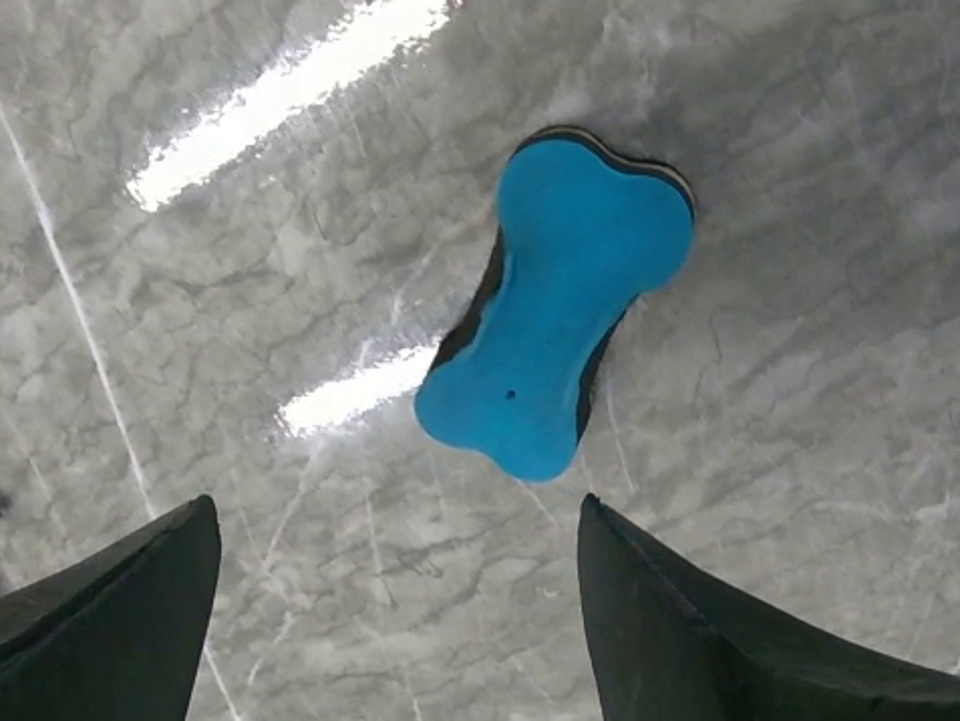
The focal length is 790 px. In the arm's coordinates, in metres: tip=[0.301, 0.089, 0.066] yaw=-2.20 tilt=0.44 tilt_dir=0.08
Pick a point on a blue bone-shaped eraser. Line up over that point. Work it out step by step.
Blue bone-shaped eraser: at (558, 307)
Where the gripper would land: (448, 424)
Offset right in the image ≈ 0.022 m
Offset up in the image ≈ 0.032 m
Image right, in the arm's axes = (cos(yaw), sin(yaw)) = (cos(-2.20), sin(-2.20)) = (-0.589, -0.808)
Image up, in the arm's axes = (-sin(yaw), cos(yaw)) = (0.808, -0.589)
Move = offset right * image right + offset up * image up = 0.022 * (-0.589, -0.808) + 0.032 * (0.808, -0.589) = (0.013, -0.037) m
New position = tip + move = (0.301, 0.089) + (0.013, -0.037) = (0.314, 0.052) m
Distance to move = sqrt(0.013^2 + (-0.037)^2) = 0.039 m
Already lined up (within 0.02 m)? 0.039 >= 0.02, so no
